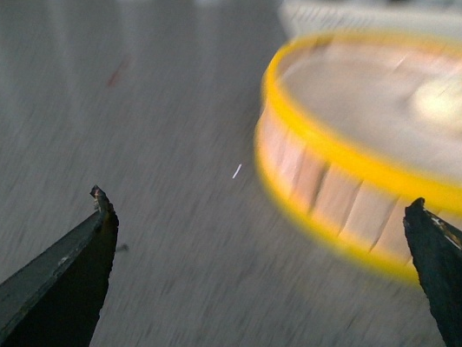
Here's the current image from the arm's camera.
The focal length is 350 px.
Q: Can you confirm the bun seen at (457, 102) lies to the right of the end effector?
A: Yep.
Q: How far is it from the fingertips to the basket seen at (357, 182)? Tell me briefly.
A: My estimate: 3.5 inches.
Q: Given the gripper's current pointing direction, how far ahead of the fingertips is the bun seen at (457, 102)? Answer in a sentence.
A: That'd be 6.9 inches.
